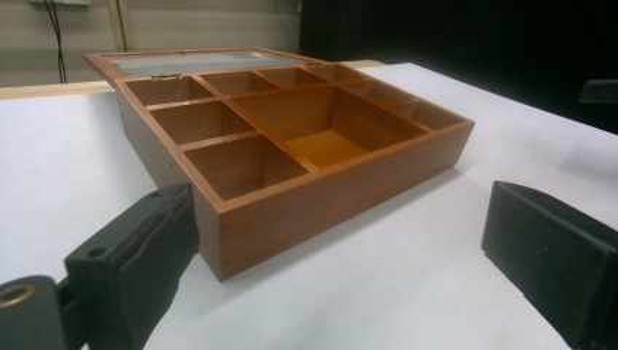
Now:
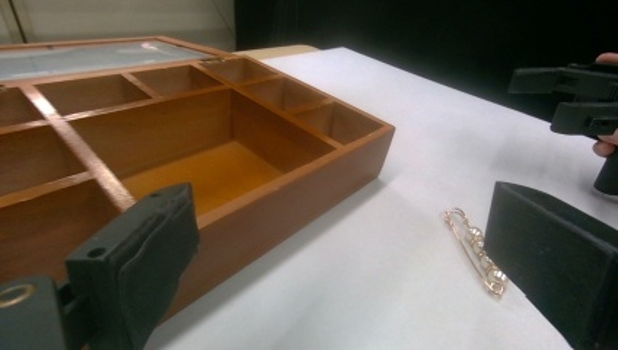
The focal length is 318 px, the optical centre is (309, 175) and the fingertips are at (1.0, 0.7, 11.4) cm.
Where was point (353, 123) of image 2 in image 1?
[436, 117]
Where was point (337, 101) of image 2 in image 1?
[422, 100]
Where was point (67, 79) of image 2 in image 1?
[218, 72]
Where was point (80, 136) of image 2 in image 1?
[240, 109]
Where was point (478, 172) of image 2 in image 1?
[547, 172]
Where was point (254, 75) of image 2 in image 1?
[344, 78]
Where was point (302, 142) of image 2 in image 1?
[395, 127]
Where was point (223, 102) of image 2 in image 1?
[327, 97]
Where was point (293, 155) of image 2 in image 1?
[385, 138]
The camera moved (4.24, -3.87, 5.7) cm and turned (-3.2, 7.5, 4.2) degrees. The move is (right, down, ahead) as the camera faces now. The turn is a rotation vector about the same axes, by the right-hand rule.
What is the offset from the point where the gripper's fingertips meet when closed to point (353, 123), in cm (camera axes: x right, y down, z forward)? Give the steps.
In image 1: (436, 117)
Lens distortion: small
Without the rotation = (436, 117) rotated by (3.2, -7.5, -4.2) degrees = (386, 94)
Parallax in x = 386 - 353 = 33 px
Pixels from centre = 386 - 309 = 77 px
Depth = (focal length * move right - pixels from centre * move ahead) / parallax = (318 * 4.24 - 77 * 5.7) / 33 = (1348.32 - 438.9) / 33 = 909.42 / 33 = 27.6 cm
Right of the camera = (x - centre x) * depth / focal length = (353 - 309) * 27.6 / 318 = 3.8 cm
Down from the camera = (y - centre y) * depth / focal length = (123 - 175) * 27.6 / 318 = -4.5 cm
Offset = (right, down, depth) - fingertips = (3.8, -4.5, 27.6) - (1.0, 0.7, 11.4) = (2.8, -5.2, 16.2) cm
Between the fingers? no
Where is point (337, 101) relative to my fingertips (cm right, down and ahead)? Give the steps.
In image 1: (422, 100)
Lens distortion: small
Without the rotation = (422, 100) rotated by (3.2, -7.5, -4.2) degrees = (372, 78)
Parallax in x = 372 - 337 = 35 px
Pixels from centre = 372 - 309 = 63 px
Depth = (focal length * move right - pixels from centre * move ahead) / parallax = (318 * 4.24 - 63 * 5.7) / 35 = (1348.32 - 359.1) / 35 = 989.22 / 35 = 28.3 cm
Right of the camera = (x - centre x) * depth / focal length = (337 - 309) * 28.3 / 318 = 2.5 cm
Down from the camera = (y - centre y) * depth / focal length = (101 - 175) * 28.3 / 318 = -6.6 cm
Offset = (right, down, depth) - fingertips = (2.5, -6.6, 28.3) - (1.0, 0.7, 11.4) = (1.5, -7.3, 16.9) cm
Between the fingers? no
